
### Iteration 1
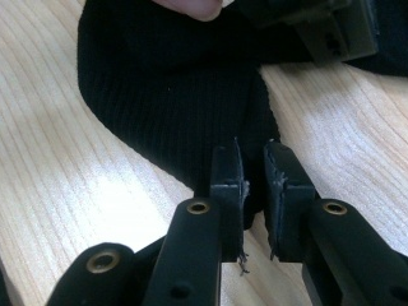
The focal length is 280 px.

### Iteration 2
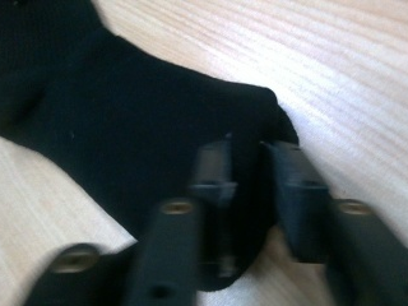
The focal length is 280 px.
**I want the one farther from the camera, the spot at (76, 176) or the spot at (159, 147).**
spot at (76, 176)

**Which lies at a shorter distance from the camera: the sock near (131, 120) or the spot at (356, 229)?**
spot at (356, 229)

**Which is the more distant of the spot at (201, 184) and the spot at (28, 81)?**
spot at (28, 81)

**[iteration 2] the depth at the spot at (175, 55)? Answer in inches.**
6.5

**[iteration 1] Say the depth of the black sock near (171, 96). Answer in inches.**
4.7

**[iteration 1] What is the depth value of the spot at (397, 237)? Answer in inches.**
4.0

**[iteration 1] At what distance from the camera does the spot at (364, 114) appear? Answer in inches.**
4.6

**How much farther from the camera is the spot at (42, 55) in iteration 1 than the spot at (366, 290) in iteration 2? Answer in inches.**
4.1

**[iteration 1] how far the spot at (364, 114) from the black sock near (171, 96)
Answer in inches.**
3.3

